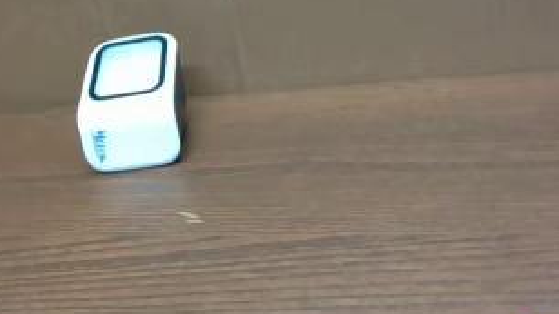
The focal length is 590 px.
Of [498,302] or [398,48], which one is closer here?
[498,302]

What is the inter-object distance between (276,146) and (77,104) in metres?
0.310

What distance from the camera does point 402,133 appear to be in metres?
0.525

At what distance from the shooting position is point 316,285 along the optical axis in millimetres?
372

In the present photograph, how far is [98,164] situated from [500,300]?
0.346 metres

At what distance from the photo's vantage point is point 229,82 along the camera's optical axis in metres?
0.660

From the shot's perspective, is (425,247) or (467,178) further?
(467,178)

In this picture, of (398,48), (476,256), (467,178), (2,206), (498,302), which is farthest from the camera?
(398,48)

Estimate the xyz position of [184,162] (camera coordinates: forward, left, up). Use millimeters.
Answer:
(530, 87, -5)

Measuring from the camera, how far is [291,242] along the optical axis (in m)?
0.413

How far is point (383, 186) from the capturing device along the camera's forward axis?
1.503ft

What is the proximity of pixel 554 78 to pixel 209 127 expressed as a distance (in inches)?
12.96

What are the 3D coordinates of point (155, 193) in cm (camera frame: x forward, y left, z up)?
(49.1, 10.6, -3.0)

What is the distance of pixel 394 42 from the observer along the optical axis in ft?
1.997

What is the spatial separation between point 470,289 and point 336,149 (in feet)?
0.620

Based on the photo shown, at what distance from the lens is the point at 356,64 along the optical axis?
62.6 cm

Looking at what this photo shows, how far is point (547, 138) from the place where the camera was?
1.603 feet

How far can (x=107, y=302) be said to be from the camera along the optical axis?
1.245 feet

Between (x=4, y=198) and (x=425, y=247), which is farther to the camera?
(x=4, y=198)

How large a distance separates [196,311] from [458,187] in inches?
8.25

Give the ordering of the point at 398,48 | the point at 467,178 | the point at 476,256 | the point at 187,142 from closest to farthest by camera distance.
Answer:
1. the point at 476,256
2. the point at 467,178
3. the point at 187,142
4. the point at 398,48

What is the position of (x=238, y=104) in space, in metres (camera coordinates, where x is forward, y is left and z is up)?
(0.627, 0.045, 0.056)

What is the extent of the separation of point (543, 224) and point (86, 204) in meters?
0.346
